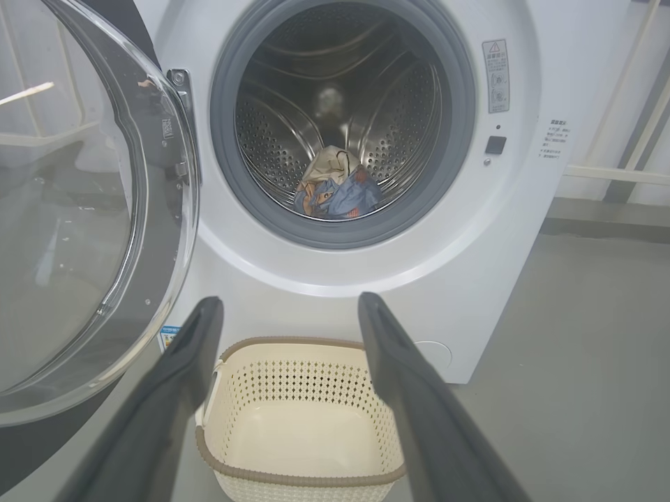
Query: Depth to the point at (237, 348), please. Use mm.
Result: 522 mm.
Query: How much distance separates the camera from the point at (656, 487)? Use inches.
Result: 20.8 in.
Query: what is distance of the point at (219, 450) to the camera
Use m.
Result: 0.470 m.
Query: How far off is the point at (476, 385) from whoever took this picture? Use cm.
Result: 67.3 cm.
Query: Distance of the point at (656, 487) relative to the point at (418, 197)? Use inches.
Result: 22.4 in.
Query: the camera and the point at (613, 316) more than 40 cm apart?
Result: Yes.
